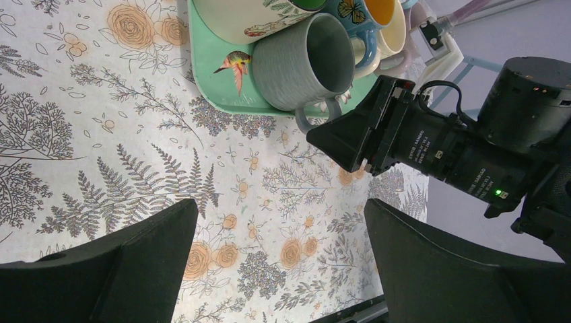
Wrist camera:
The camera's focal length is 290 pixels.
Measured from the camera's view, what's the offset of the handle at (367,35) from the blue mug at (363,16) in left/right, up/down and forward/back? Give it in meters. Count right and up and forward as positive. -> 0.009, -0.015, 0.017
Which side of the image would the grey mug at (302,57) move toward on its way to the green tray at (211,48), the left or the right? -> left
